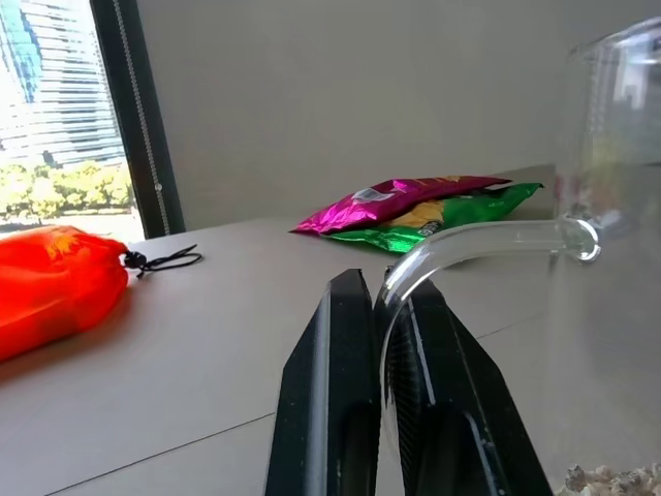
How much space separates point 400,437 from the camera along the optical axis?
0.233 ft

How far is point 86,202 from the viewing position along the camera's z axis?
111.6 centimetres

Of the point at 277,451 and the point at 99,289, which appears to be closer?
the point at 277,451

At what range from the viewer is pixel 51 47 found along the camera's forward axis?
39.45 inches

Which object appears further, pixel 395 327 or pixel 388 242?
pixel 388 242

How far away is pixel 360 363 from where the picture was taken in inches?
2.45

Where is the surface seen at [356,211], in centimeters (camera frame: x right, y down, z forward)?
(2.8, -3.8, 40.6)

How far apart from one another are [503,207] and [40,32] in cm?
115.6

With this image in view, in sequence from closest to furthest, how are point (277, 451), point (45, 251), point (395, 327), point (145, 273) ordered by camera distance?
point (277, 451)
point (395, 327)
point (45, 251)
point (145, 273)

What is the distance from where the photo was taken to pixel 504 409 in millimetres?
60

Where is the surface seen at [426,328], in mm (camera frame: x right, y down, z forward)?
(17, 14, 71)

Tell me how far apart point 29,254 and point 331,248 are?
0.722 feet

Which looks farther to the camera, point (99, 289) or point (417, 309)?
point (99, 289)

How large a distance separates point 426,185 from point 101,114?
3.324 feet

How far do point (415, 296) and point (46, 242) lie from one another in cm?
27.2

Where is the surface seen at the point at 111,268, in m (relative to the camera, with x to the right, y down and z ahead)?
(-0.161, 0.014, 0.302)

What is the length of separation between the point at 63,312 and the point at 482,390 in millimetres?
252

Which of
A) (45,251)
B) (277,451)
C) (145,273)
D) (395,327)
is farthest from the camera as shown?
(145,273)

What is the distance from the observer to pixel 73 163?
3.548 ft

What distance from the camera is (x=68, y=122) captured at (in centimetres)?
105.5

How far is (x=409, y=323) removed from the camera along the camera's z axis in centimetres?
7.3

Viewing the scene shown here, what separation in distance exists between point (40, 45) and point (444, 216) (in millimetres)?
1123

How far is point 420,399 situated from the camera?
0.198 ft
